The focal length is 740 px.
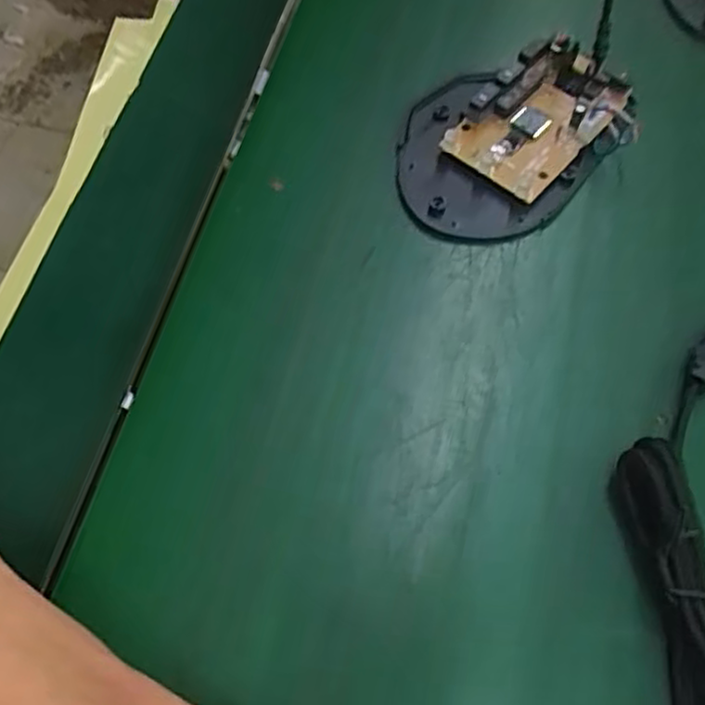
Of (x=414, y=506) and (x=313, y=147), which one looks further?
(x=313, y=147)

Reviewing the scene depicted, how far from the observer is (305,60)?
0.33m

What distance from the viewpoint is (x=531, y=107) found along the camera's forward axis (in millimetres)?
289

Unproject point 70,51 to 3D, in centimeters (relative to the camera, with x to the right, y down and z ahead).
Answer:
(-54.4, -57.9, 142.5)

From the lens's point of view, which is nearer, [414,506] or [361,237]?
[414,506]

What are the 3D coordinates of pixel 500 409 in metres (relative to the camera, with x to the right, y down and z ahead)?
(0.050, 0.019, 0.251)

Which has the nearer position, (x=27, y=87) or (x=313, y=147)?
(x=313, y=147)

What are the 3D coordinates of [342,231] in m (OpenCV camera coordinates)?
(-0.004, -0.046, 0.282)

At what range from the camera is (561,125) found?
287 mm

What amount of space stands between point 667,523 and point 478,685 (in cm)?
7.2

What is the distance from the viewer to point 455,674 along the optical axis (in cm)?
21.9

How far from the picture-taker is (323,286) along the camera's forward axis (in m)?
0.27

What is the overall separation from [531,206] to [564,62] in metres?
0.07

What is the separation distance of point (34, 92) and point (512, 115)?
1314 mm

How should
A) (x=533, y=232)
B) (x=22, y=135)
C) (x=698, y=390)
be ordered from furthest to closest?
(x=22, y=135) > (x=533, y=232) > (x=698, y=390)

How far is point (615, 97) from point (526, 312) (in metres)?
0.10

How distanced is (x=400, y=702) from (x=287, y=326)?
12.5 cm

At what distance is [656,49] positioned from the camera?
328 millimetres

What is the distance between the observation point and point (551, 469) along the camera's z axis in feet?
0.79

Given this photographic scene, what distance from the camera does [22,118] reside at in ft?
4.46

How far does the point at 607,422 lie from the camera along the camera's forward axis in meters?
0.25

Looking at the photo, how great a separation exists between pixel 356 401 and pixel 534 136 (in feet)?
0.42

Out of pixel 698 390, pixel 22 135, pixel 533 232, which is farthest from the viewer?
pixel 22 135
